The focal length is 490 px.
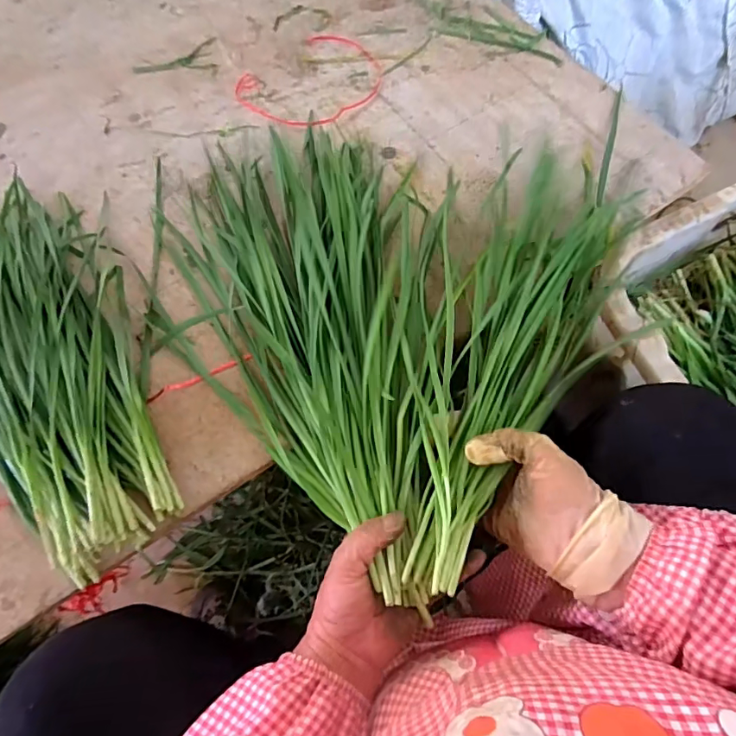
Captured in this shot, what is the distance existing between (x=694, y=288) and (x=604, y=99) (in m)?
0.235

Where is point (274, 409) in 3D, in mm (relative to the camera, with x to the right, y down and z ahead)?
(-79, 35, 412)

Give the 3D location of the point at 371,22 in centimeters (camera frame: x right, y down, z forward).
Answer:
(0.4, -42.9, 60.4)

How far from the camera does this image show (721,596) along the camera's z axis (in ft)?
0.871

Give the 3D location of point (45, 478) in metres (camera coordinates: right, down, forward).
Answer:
(-0.241, 0.082, 0.363)

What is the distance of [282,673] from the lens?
0.307 m

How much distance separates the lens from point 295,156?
20.41 inches

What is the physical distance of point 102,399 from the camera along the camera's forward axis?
401mm

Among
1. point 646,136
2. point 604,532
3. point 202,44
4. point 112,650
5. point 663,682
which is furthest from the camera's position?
point 202,44

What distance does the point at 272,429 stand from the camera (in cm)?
40.4

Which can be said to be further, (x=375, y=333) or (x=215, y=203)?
(x=215, y=203)

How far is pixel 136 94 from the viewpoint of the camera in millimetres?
577

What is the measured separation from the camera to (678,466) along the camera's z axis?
12.68 inches

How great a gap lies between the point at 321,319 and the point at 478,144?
0.914 ft

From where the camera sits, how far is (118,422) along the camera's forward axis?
399 mm

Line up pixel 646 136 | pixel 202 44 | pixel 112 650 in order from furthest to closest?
pixel 202 44 → pixel 646 136 → pixel 112 650

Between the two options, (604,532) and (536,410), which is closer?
(604,532)

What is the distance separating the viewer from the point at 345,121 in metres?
0.542

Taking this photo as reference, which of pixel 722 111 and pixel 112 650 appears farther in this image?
pixel 722 111

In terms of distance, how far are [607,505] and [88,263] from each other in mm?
501

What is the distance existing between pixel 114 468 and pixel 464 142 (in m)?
0.465

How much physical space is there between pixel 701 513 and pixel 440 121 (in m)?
0.448

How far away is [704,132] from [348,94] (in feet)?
2.651
